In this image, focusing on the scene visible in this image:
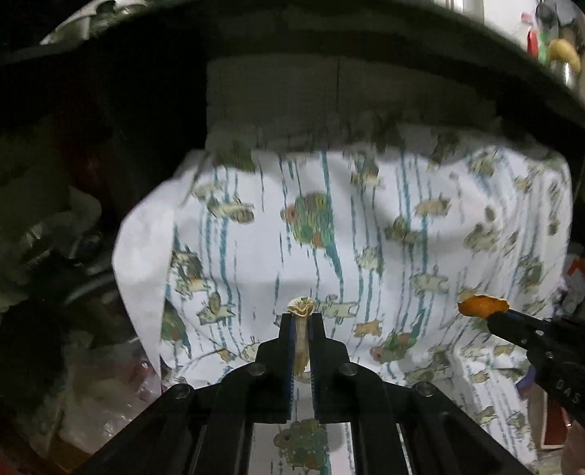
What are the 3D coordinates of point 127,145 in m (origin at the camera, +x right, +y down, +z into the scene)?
(-0.219, -0.127, 0.261)

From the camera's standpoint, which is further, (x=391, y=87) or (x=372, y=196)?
(x=391, y=87)

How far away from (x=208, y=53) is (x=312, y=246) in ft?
1.57

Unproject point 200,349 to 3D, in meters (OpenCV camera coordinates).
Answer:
(-0.124, 0.146, 0.287)

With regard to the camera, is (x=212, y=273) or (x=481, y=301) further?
(x=212, y=273)

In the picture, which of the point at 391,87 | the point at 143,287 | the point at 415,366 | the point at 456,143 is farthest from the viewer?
the point at 391,87

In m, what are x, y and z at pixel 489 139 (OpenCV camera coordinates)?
(0.280, -0.149, 0.252)

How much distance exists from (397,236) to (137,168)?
1.163 feet

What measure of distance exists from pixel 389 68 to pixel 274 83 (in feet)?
0.84

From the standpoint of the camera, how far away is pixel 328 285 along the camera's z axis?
0.29 m

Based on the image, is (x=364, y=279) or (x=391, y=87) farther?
(x=391, y=87)

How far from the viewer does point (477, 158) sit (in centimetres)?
24.1

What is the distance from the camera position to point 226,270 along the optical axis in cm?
27.0

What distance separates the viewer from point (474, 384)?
272 mm

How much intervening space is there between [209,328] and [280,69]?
51.1 centimetres

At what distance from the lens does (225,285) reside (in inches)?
11.01

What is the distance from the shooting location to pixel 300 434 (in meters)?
0.24

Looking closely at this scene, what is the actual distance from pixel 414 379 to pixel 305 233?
10.74 inches

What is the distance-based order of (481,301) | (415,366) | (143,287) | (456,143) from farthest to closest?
(415,366), (456,143), (143,287), (481,301)

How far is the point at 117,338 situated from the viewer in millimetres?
310

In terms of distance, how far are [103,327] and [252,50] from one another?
1.935 feet

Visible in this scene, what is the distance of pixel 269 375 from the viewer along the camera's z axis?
2.99 inches

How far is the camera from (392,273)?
30.6 centimetres
